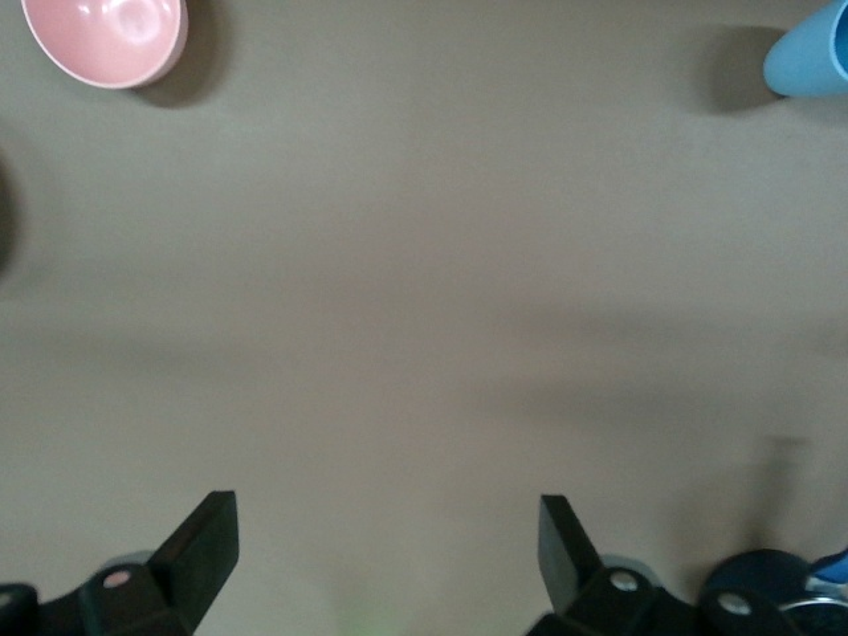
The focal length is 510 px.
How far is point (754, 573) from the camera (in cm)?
58.0
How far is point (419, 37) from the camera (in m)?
0.48
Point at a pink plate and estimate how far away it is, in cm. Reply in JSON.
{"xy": [107, 43], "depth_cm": 47.9}
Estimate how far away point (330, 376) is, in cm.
56.5
